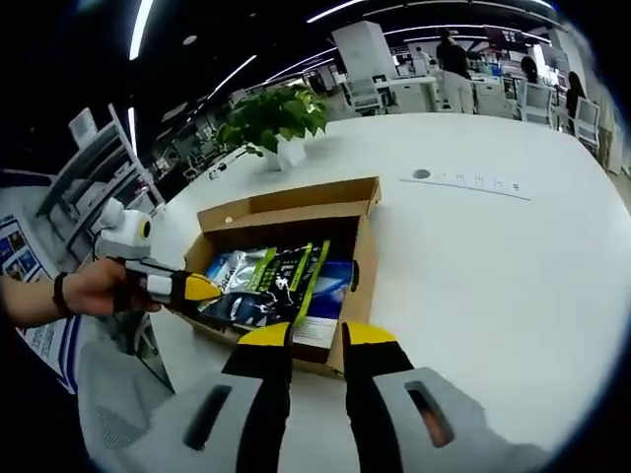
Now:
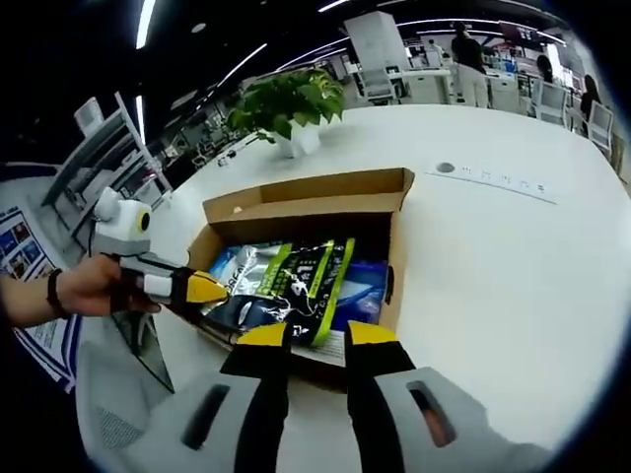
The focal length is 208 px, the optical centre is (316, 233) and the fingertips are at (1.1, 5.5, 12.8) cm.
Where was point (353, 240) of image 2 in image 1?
[328, 242]
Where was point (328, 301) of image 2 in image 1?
[306, 293]
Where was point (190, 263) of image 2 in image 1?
[187, 267]
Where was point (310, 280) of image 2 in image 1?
[291, 276]
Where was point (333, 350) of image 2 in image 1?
[310, 332]
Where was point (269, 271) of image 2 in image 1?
[257, 271]
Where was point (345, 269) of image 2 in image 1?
[321, 266]
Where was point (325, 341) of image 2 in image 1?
[302, 325]
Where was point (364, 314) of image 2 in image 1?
[337, 304]
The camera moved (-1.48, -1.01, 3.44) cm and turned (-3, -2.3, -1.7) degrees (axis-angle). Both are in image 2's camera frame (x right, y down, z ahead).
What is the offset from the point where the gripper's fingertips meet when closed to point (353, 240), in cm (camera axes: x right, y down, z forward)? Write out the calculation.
Same point in image 1: (328, 242)
Lens distortion: small
With the camera's turn undone = (328, 242) rotated by (3, 2.3, 1.7) degrees = (336, 232)
Shift in x = 336 - 353 = -17 px
Pixels from centre = 336 - 316 = 20 px
Depth = (focal length × move right - pixels from centre × move ahead) / shift = (208 × (-1.48) - 20 × 3.44) / (-17) = (-307.84 - 68.8) / (-17) = -376.64 / (-17) = 22.2 cm
Right of the camera = (x - centre x) × depth / focal length = (353 - 316) × 22.2 / 208 = 3.9 cm
Down from the camera = (y - centre y) × depth / focal length = (240 - 233) × 22.2 / 208 = 0.7 cm
Offset = (right, down, depth) - fingertips = (3.9, 0.7, 22.2) - (1.1, 5.5, 12.8) = (2.8, -4.8, 9.4) cm
Would closing now pinch that exact spot? no
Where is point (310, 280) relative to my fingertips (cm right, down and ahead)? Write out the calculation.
Same point in image 1: (291, 276)
Lens distortion: small
With the camera's turn undone = (291, 276) rotated by (3, 2.3, 1.7) degrees = (299, 264)
Shift in y = 264 - 280 = -16 px
Pixels from centre = 264 - 233 = 31 px
Depth = (focal length × move down - pixels from centre × move ahead) / shift = (208 × (-1.01) - 31 × 3.44) / (-16) = (-210.08 - 106.64) / (-16) = -316.72 / (-16) = 19.8 cm
Right of the camera = (x - centre x) × depth / focal length = (310 - 316) × 19.8 / 208 = -0.6 cm
Down from the camera = (y - centre y) × depth / focal length = (280 - 233) × 19.8 / 208 = 4.5 cm
Offset = (right, down, depth) - fingertips = (-0.6, 4.5, 19.8) - (1.1, 5.5, 12.8) = (-1.7, -1.0, 7.0) cm
Would closing now pinch that exact spot? no
